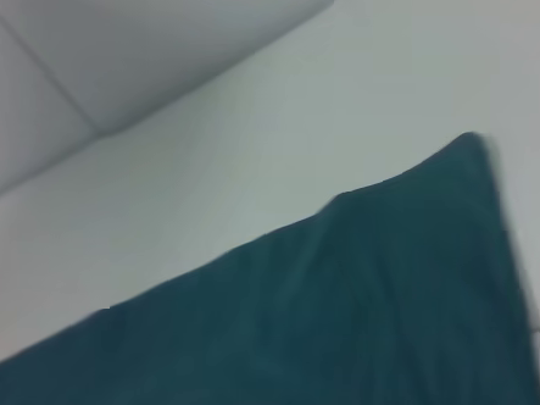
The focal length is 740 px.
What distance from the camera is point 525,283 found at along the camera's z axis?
1.291 ft

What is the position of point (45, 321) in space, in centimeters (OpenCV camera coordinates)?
(-21.9, 11.6, 72.4)

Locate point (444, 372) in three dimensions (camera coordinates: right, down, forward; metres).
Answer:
(0.089, 0.087, 0.376)

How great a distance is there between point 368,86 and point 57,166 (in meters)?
0.587

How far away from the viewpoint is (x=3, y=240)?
99.4cm

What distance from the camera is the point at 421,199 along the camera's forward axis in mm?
499

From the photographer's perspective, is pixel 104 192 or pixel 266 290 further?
pixel 104 192

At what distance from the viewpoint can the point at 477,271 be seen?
1.377ft

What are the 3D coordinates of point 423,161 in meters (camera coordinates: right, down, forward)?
(0.110, -0.029, 0.532)

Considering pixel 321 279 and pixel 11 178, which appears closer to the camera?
pixel 321 279

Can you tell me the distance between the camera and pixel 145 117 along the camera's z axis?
103.0 centimetres

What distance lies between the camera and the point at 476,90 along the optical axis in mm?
568

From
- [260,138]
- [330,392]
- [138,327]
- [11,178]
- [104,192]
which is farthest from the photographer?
[11,178]

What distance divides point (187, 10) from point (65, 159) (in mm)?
316

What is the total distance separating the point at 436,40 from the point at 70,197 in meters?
0.527

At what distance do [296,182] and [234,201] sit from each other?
7.2 centimetres

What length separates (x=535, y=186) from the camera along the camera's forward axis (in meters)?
0.446

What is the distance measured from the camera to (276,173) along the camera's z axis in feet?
2.181

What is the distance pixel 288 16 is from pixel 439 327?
59.8 cm

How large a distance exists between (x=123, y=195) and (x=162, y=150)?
0.079 meters

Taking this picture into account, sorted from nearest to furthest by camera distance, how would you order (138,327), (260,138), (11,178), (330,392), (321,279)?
1. (330,392)
2. (321,279)
3. (138,327)
4. (260,138)
5. (11,178)

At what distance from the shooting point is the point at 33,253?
0.891 m
